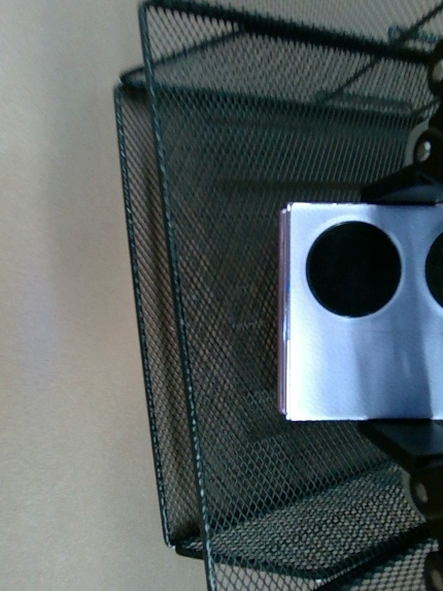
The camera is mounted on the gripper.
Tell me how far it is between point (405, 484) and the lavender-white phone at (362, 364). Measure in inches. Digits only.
5.0
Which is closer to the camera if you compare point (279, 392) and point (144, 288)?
point (279, 392)
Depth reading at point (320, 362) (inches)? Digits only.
5.4
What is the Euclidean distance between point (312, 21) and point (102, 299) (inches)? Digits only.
6.5
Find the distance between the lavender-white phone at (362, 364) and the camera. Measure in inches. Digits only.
5.4
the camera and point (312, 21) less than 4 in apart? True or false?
false
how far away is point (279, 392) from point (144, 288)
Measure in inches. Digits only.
3.8
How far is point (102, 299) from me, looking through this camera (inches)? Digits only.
7.9
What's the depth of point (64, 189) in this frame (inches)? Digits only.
7.8
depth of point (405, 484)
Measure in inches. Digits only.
8.6
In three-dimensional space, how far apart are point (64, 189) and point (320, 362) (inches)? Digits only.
5.9
